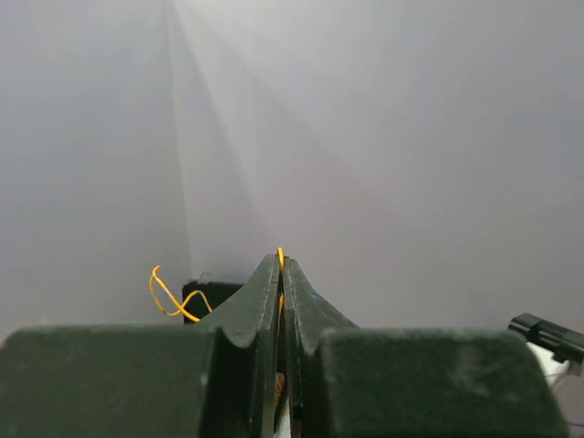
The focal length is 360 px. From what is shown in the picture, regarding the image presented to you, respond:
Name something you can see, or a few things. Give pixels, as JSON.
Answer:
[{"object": "cable", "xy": [170, 297]}]

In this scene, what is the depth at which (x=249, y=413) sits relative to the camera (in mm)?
58

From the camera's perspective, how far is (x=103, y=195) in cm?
75.6

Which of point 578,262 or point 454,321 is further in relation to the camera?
point 454,321

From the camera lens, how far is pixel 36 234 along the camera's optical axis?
63.9cm

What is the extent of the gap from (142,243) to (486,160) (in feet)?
2.53

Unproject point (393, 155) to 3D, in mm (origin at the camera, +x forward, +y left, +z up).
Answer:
(716, -218, 134)

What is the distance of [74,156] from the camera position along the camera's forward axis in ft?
2.25

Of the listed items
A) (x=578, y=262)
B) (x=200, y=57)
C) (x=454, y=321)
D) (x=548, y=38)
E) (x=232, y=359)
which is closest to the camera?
(x=232, y=359)

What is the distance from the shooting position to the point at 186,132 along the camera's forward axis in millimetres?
906

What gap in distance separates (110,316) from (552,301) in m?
0.92

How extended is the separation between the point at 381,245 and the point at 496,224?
22.4cm

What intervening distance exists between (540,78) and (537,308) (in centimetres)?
43.1

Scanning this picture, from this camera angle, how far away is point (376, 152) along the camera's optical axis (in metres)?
0.73

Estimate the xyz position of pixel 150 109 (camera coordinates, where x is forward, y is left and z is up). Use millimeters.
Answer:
(846, 320, 269)

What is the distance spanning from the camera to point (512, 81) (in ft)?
1.98

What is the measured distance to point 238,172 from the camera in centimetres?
87.3

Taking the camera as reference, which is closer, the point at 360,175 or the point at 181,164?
the point at 360,175
